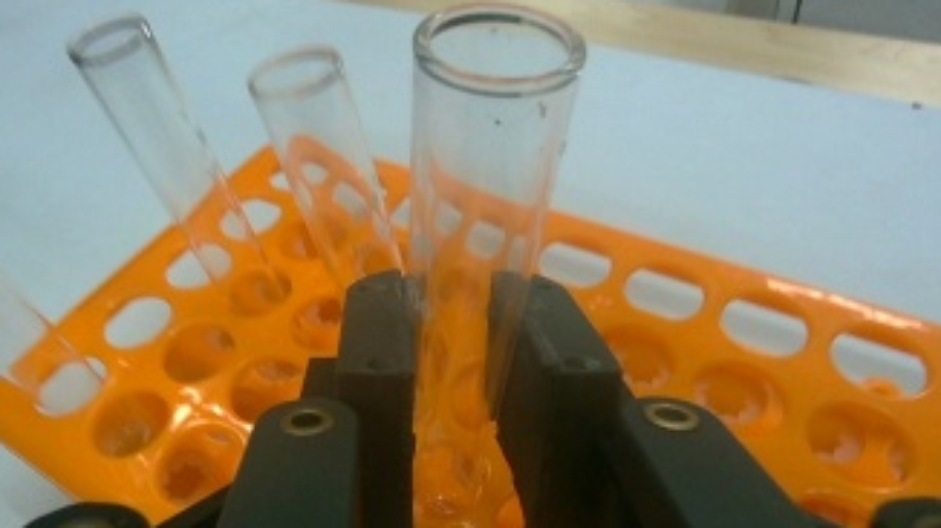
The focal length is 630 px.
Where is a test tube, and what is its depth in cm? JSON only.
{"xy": [298, 79], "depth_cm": 9.5}
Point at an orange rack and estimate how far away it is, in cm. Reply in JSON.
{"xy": [864, 396], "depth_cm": 12.6}
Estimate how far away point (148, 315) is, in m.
0.17
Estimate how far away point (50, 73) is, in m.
0.36
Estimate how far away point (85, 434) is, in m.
0.14
